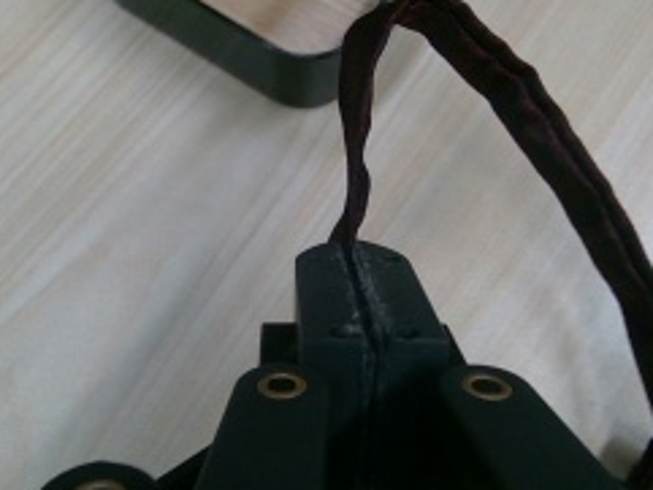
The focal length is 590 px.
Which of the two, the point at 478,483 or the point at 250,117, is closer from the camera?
the point at 478,483

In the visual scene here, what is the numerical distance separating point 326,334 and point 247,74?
0.124 m

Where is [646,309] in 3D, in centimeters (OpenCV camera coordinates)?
(9.4, 1.9, 17.7)

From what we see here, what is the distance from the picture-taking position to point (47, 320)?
16.8cm

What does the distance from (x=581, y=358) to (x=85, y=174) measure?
161 mm

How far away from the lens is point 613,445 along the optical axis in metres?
0.171

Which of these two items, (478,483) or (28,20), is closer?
(478,483)

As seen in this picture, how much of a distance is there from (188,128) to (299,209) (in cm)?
4.5

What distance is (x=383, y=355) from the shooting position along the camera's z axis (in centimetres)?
8.2

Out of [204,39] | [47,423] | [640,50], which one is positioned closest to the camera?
[47,423]

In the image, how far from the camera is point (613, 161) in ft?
0.637

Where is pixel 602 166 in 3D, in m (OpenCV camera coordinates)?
(0.088, -0.025, 0.193)

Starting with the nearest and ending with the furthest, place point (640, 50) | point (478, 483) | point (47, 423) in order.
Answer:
point (478, 483)
point (47, 423)
point (640, 50)

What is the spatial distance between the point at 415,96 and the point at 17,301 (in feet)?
0.460

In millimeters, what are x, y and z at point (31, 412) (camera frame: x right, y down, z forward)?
(-84, 48, 161)

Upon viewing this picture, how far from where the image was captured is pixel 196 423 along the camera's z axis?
6.45 inches

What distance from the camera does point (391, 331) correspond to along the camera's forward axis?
8.4 cm

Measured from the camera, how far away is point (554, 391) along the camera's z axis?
173 mm

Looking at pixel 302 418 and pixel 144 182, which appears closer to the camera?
pixel 302 418

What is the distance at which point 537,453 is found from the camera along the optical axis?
6.3 centimetres

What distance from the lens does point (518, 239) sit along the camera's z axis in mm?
185

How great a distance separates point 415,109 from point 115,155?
9.8 cm

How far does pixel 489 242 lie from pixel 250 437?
0.444 ft
